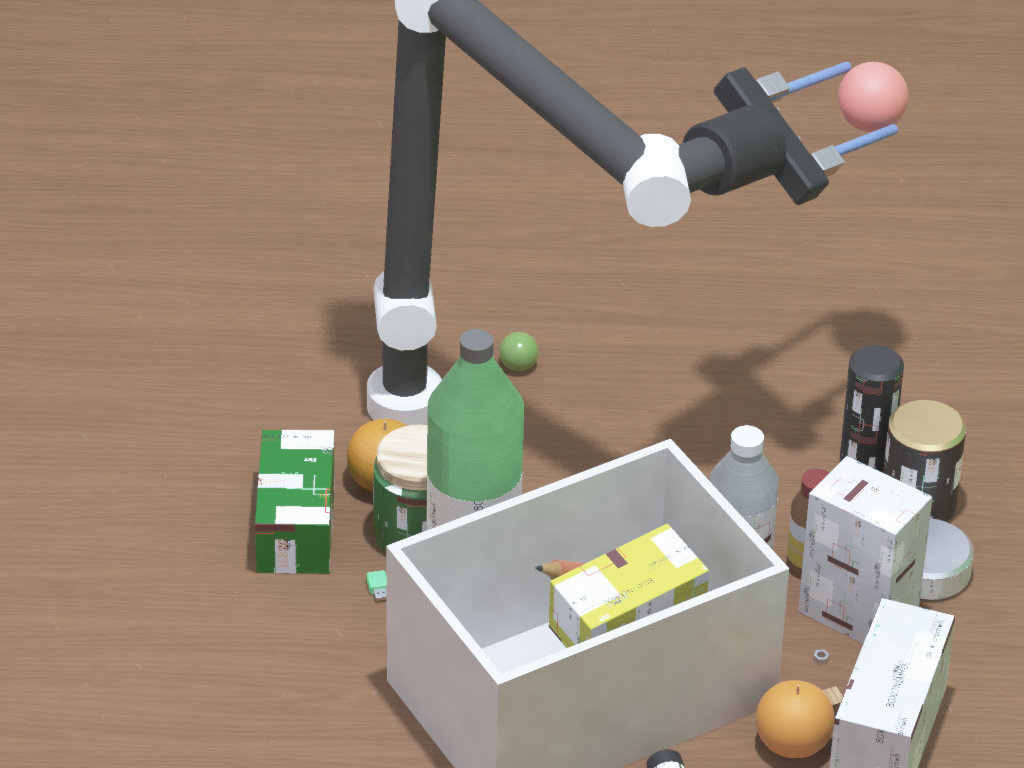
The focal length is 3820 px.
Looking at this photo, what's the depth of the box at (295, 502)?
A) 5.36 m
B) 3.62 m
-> B
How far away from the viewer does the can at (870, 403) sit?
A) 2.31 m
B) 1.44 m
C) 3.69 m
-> C
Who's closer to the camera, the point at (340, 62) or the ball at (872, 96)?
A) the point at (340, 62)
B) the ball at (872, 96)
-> B
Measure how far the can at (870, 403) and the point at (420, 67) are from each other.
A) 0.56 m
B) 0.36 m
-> A
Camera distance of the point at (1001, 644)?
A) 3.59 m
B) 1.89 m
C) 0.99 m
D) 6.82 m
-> A
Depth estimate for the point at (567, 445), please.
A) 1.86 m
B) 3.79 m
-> B
